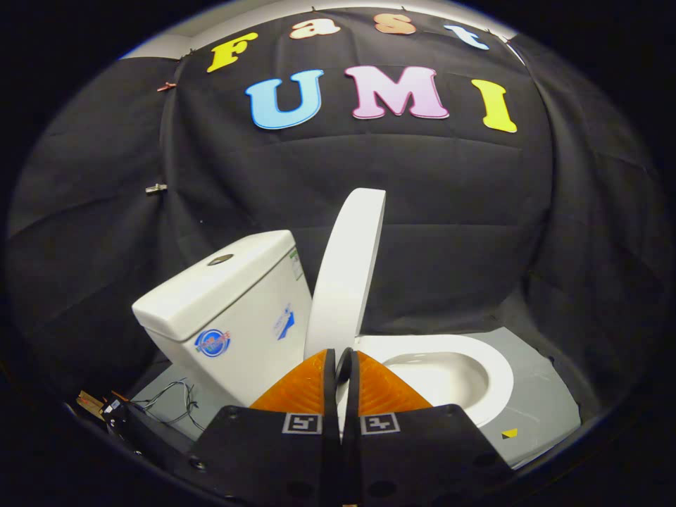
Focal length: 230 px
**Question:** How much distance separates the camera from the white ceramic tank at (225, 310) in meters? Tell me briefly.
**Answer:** It's roughly 0.276 m from the lens.

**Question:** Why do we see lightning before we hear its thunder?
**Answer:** Light travels much faster than sound, so the flash reaches us first.

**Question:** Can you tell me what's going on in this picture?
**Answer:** A gripper with orange fingers is in front of a white toilet with its lid up, with colorful letters spelling "Fast UMI" on a black curtain behind it.

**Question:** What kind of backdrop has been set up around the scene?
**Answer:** Black fabric curtains

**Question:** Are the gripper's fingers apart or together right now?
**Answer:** The gripper looks closed, with its two fingers together or very nearly so.

